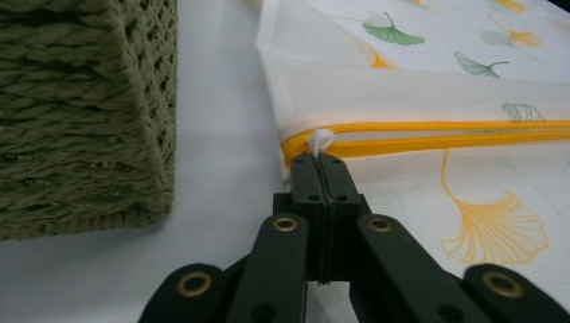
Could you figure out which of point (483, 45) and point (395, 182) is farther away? point (483, 45)
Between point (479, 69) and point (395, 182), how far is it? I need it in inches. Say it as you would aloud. seven inches
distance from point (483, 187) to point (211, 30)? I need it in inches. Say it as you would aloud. seven inches
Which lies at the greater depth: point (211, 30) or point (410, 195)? point (211, 30)
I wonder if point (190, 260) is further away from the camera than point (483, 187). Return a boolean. false
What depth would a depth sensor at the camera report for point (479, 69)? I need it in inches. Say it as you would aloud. nine inches
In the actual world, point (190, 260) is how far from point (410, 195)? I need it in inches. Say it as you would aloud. four inches
